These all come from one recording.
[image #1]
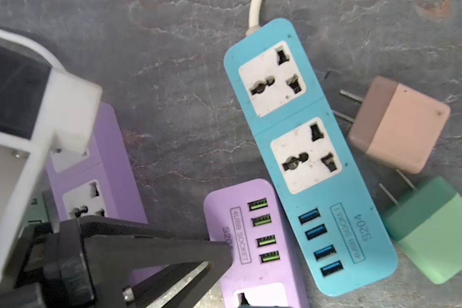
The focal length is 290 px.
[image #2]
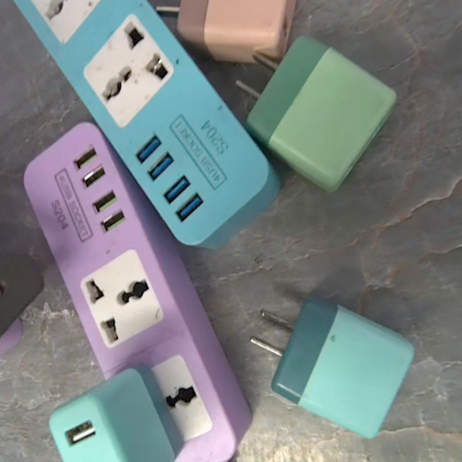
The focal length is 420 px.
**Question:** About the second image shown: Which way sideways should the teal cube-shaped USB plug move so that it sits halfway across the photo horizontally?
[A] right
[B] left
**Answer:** A

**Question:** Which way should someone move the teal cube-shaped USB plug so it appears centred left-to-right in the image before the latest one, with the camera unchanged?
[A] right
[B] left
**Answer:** B

